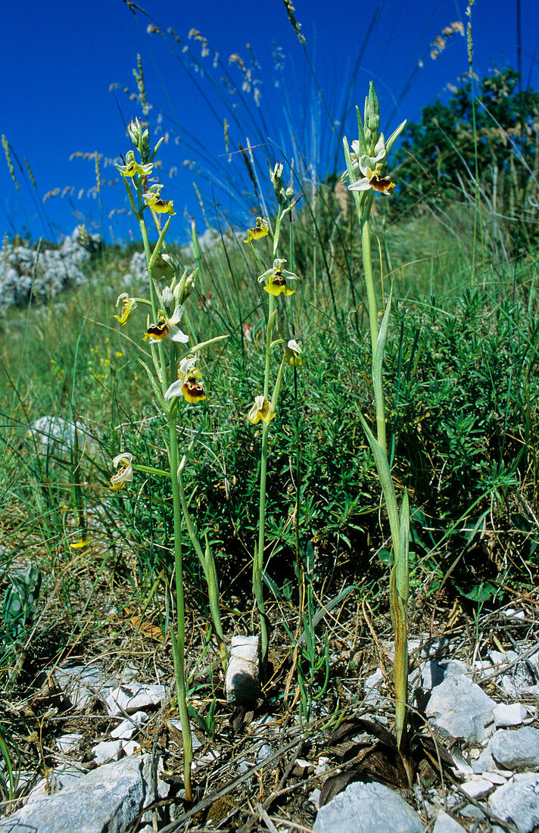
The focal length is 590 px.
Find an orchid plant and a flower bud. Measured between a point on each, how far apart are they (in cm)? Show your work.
Orchid plant: at (366, 188), depth ≈ 27.5 cm
Flower bud: at (372, 113), depth ≈ 27.7 cm
Difference in the image plane ≈ 3.6 cm
Depth difference = 27.7 - 27.5 = 0.2 cm
Straight-line distance = √(difference in the image plane² + depth difference²) = √(3.6² + 0.2²) = 3.6 cm
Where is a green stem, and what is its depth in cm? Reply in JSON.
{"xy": [182, 618], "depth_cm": 27.1}
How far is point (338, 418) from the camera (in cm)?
39.5
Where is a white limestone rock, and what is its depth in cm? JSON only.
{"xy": [462, 708], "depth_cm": 30.4}
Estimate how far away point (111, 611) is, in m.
0.411
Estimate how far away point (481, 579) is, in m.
0.369
